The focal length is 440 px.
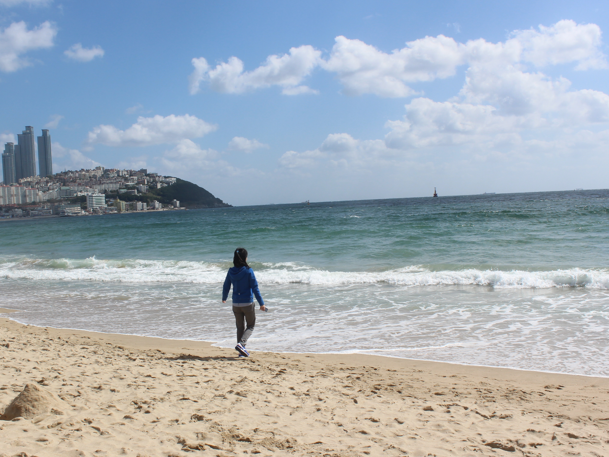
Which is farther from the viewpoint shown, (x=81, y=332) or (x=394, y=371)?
(x=81, y=332)

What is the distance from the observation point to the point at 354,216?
5413 cm

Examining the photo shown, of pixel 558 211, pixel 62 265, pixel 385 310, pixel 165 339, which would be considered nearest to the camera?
pixel 165 339

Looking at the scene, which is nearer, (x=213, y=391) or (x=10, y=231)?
(x=213, y=391)

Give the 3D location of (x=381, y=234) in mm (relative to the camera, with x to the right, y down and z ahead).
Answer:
(4737, 410, 28220)

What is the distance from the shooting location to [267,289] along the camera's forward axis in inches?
538

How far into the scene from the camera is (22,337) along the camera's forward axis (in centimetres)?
796

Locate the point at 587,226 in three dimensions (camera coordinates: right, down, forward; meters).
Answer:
(17.26, -0.09, 28.67)

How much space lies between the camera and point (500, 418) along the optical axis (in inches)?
186

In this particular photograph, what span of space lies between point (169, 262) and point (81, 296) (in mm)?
6939

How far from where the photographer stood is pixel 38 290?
1427 centimetres

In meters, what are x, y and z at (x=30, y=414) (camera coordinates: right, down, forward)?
(-2.63, 1.78, 3.97)

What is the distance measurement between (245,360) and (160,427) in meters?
2.82

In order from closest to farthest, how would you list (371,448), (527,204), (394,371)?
1. (371,448)
2. (394,371)
3. (527,204)

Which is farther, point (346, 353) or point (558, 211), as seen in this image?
point (558, 211)

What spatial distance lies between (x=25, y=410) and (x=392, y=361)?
5.02 meters

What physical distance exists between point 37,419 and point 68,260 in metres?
19.9

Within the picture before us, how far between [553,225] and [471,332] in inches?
999

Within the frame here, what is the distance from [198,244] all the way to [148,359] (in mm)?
21871

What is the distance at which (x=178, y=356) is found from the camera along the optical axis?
274 inches

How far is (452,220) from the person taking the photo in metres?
38.6

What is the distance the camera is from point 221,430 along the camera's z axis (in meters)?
4.01

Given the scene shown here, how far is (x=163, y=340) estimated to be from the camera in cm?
827
